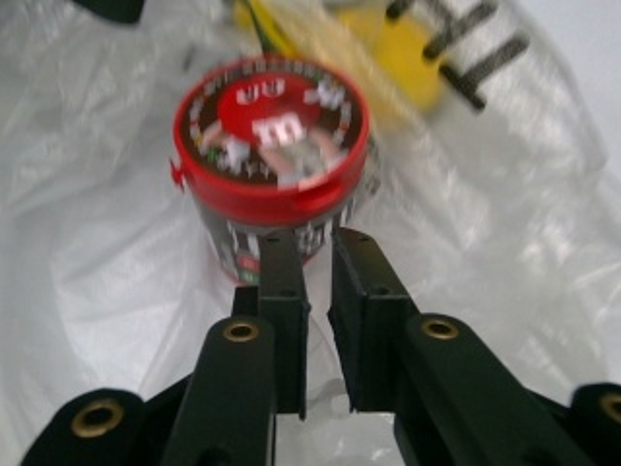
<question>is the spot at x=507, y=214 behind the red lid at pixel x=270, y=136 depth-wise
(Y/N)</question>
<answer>Y.</answer>
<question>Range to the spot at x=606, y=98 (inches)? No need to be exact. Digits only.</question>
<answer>10</answer>
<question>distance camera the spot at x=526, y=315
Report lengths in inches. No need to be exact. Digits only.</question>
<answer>7</answer>
